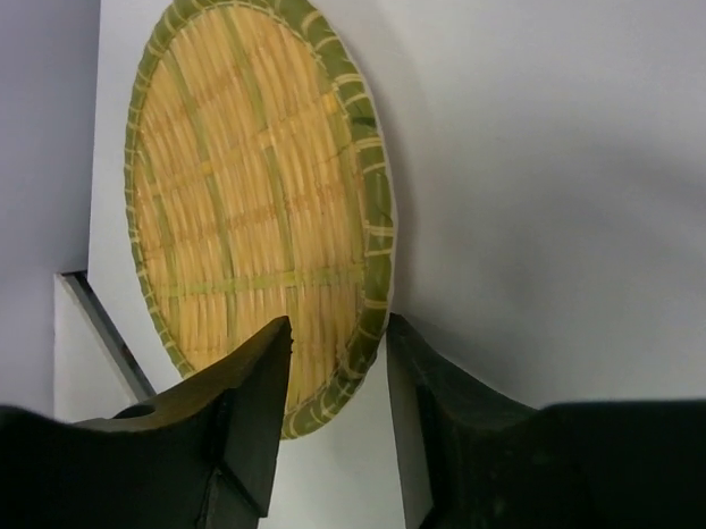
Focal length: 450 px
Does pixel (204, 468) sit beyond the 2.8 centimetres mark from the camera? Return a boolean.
True
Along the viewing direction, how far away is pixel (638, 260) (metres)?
0.100 metres.
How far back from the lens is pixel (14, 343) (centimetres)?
45.6 centimetres.
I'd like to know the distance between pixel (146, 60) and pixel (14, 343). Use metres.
0.402 metres.
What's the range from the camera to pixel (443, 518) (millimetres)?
66 millimetres.
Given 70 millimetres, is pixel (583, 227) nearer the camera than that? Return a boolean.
False
